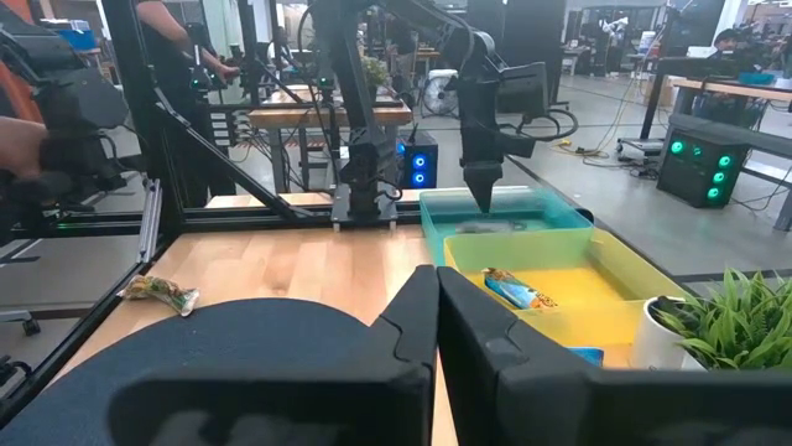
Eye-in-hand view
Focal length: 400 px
Relative to the gripper, the small potted green plant @ 733,327 is on the right.
In the wrist view, the vertical jog that puts the tool tip in line with the small potted green plant @ 733,327 is 138 millimetres down.
The remaining forward travel before the fingers are even with the small potted green plant @ 733,327 is 173 millimetres.
